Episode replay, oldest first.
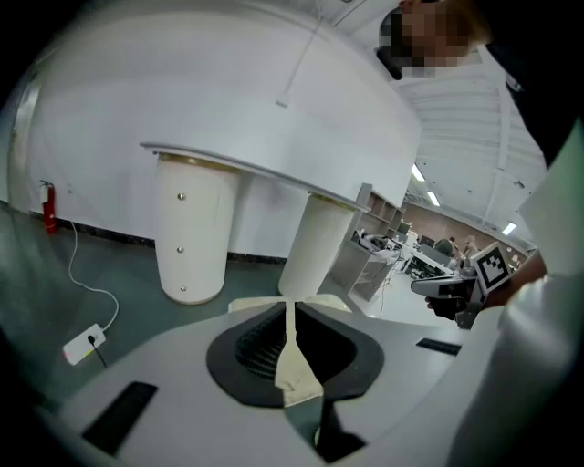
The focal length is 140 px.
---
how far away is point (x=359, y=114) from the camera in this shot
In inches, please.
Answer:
36.7
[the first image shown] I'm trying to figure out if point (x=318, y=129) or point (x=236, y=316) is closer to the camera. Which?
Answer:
point (x=236, y=316)
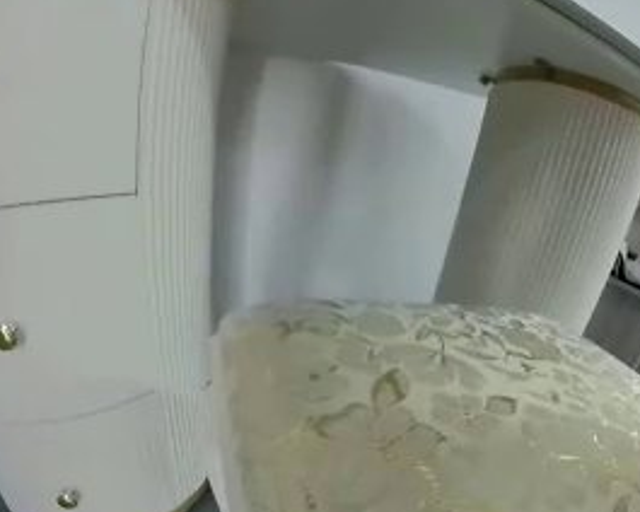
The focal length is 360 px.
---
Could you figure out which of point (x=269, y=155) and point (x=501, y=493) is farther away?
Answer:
point (x=269, y=155)
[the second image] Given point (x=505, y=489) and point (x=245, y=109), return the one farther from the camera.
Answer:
point (x=245, y=109)
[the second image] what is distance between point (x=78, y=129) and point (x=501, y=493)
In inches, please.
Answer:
11.9
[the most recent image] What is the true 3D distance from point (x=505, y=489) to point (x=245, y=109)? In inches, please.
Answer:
27.4
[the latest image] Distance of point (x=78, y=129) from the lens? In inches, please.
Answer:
9.0
